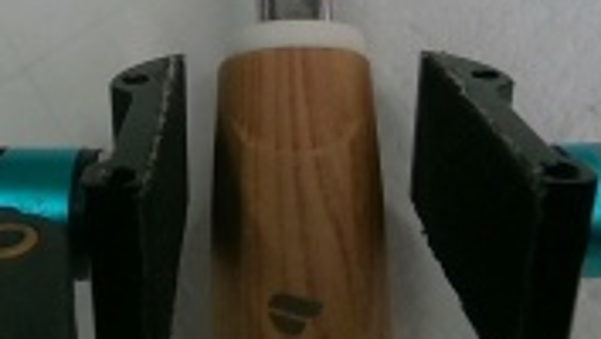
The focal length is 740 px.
Which of pixel (344,235) and pixel (11,18) is the camera farther from?
Answer:
pixel (11,18)
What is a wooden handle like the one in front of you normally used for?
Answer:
It is used for holding a tool or utensil by hand.
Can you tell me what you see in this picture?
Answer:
A brown wooden handle with a white collar and a metal piece at its top lies on a pale surface between two black gripper jaws.
the depth at pixel (273,150)?
Answer:
8.3 centimetres
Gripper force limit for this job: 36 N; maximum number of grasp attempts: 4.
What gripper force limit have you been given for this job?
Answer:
The gripper force limit is 36 N.
For this image, is the point at (297,259) less than 10 centimetres away from the camera?
Answer:
yes
